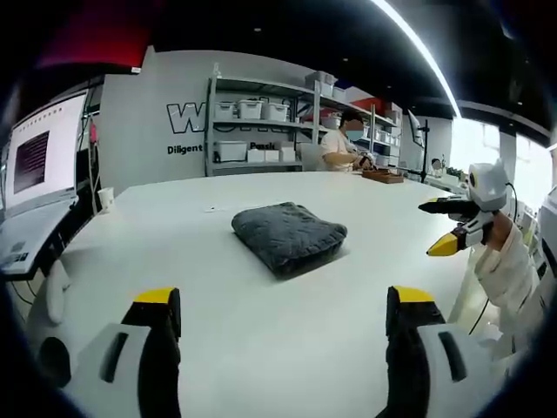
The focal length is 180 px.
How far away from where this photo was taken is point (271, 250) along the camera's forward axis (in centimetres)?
28.8

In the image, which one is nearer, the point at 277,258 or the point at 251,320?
the point at 251,320

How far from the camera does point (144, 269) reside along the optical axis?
0.249 meters

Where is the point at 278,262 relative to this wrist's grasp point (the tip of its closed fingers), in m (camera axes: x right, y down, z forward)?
(-0.004, 0.028, 0.149)

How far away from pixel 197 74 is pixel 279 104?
1364 millimetres

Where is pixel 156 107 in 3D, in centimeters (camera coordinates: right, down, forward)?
(-175.1, -143.4, 181.2)

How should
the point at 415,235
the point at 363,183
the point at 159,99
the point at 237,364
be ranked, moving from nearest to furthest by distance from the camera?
the point at 237,364 < the point at 415,235 < the point at 363,183 < the point at 159,99

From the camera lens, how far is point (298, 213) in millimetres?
426

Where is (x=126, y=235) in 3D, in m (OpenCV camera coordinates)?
(-0.394, 0.062, 0.340)

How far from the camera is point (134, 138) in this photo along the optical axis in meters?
1.792

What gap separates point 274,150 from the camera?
2694mm

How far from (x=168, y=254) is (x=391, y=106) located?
17.166 ft

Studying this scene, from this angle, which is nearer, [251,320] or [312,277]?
[251,320]

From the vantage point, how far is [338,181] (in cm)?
109.4

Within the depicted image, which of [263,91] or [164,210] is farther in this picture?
[263,91]

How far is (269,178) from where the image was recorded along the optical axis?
107.6 cm

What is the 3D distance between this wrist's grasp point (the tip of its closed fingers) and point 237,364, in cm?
11.6

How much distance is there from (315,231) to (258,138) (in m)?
2.533

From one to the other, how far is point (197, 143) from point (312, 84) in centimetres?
198.3

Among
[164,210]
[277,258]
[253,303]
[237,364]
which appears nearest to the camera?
[237,364]

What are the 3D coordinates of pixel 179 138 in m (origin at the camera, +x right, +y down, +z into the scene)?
(-1.426, -1.012, 2.135)

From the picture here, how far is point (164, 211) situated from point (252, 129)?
231.7 cm

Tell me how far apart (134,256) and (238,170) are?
2.301 metres

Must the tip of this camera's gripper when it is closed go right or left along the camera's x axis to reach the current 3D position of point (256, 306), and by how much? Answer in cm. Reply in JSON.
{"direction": "left", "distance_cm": 3.2}

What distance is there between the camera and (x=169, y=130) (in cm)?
202.4

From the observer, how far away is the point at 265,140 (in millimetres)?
2632

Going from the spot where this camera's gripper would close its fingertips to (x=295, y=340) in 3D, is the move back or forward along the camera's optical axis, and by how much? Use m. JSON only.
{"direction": "forward", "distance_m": 0.048}
